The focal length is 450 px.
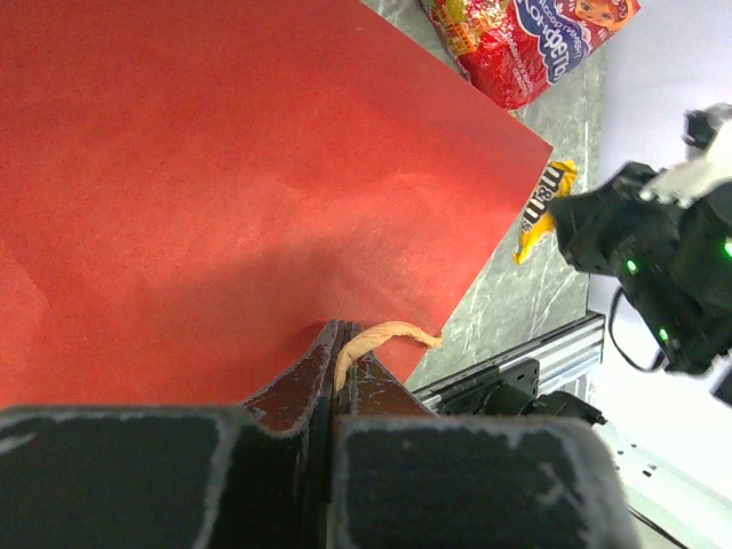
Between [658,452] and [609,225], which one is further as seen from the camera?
[658,452]

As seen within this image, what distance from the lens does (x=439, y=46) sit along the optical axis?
0.464 meters

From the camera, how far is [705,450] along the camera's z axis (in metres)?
0.693

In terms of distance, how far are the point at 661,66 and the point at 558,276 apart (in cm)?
32.3

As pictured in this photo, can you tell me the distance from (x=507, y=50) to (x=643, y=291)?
0.859ft

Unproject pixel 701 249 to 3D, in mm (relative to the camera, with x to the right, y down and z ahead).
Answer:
(203, -17, 267)

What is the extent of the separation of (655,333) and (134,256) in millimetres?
335

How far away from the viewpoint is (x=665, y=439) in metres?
0.739

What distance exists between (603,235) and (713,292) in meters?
0.109

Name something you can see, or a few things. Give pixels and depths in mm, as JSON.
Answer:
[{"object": "red wall", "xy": [230, 184], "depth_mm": 135}]

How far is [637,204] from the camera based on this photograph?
34.3 cm

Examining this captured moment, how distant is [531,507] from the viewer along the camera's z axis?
31 millimetres

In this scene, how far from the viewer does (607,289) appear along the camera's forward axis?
29.69 inches

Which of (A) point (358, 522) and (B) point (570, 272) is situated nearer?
(A) point (358, 522)

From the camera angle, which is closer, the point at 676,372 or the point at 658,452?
the point at 676,372

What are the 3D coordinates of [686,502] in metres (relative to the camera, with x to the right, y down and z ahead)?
(0.306, 0.214, 0.422)

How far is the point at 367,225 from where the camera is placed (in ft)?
0.491

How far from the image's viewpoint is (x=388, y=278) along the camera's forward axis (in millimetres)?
152
